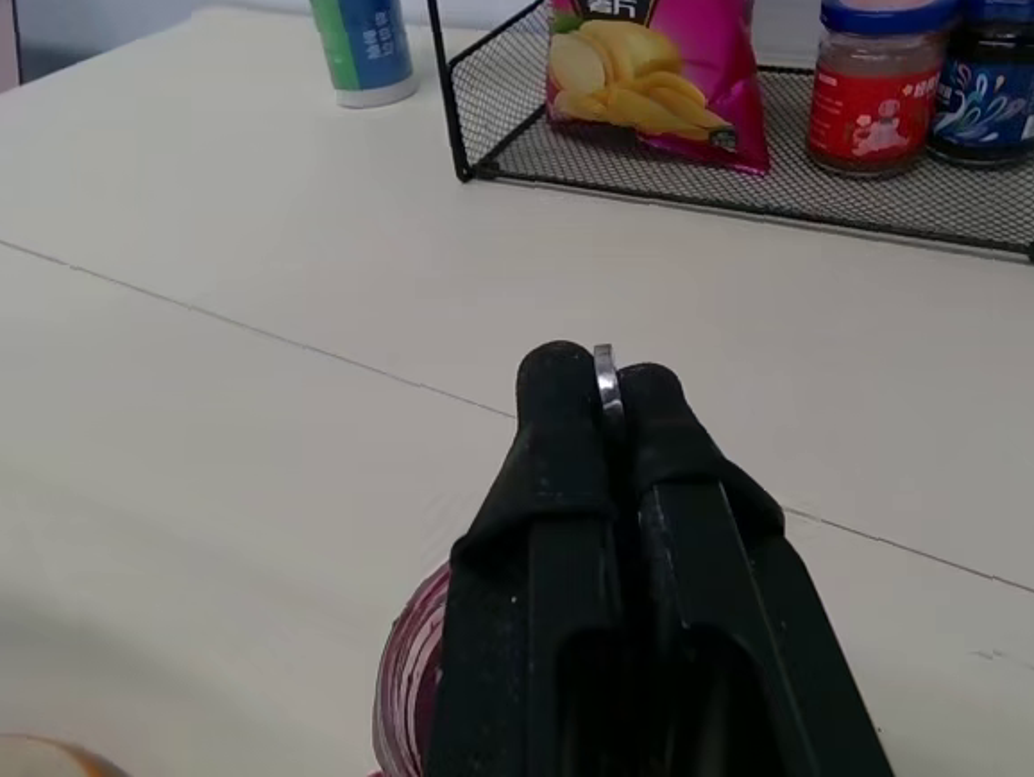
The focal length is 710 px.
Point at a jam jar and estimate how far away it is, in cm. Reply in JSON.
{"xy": [886, 24], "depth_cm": 30.8}
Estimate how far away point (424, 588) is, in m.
0.12
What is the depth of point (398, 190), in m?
0.40
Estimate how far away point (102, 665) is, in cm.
19.8
